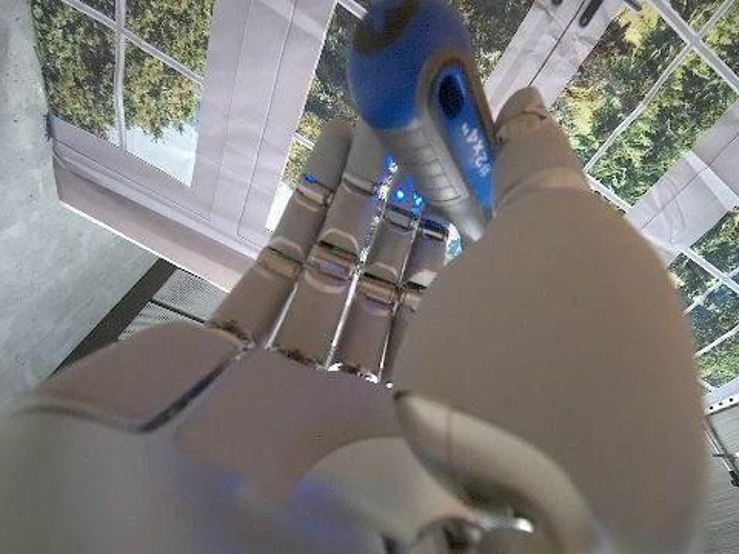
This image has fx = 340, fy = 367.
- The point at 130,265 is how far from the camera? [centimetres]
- 138.0 cm.
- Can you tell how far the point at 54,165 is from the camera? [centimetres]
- 75.2 cm.
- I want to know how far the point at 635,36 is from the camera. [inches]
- 17.2 in.
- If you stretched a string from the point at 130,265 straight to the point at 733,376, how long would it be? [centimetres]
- 188.8 cm.
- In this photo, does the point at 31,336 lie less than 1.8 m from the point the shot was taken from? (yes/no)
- Yes.
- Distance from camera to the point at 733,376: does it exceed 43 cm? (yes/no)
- Yes.
